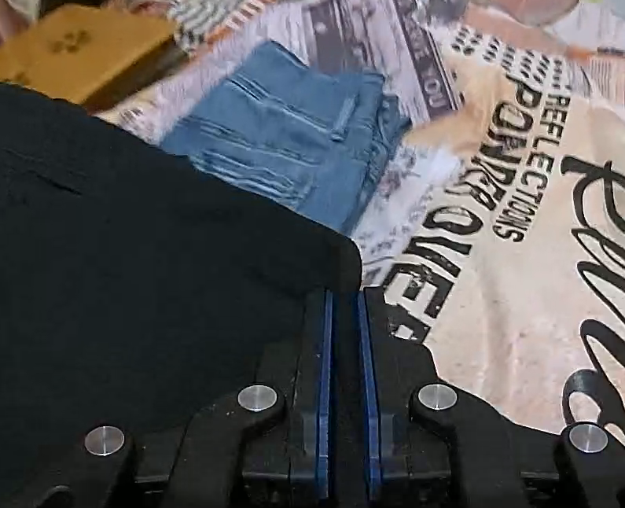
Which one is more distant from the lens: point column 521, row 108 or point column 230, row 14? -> Point column 230, row 14.
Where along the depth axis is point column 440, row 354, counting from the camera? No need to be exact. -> About 25 centimetres.
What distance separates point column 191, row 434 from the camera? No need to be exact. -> About 7 centimetres.
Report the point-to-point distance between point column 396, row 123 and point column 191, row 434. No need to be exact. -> About 39 centimetres.
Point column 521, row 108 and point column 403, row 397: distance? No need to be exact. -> About 40 centimetres.
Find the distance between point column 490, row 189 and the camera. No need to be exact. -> About 36 centimetres.
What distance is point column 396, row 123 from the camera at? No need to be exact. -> About 42 centimetres.
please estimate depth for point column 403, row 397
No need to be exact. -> About 8 centimetres.
